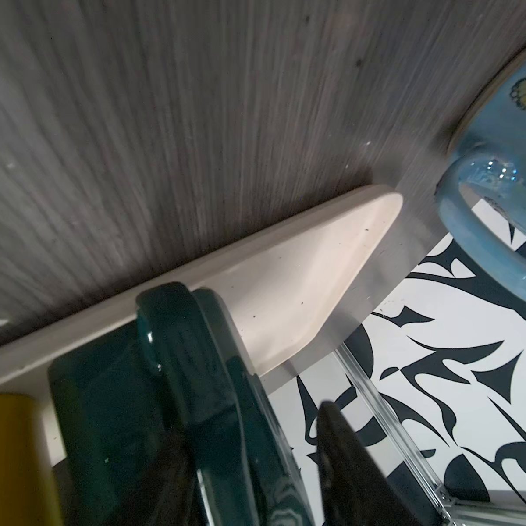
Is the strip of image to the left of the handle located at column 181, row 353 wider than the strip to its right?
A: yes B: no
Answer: B
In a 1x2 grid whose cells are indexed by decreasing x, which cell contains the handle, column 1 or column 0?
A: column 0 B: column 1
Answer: B
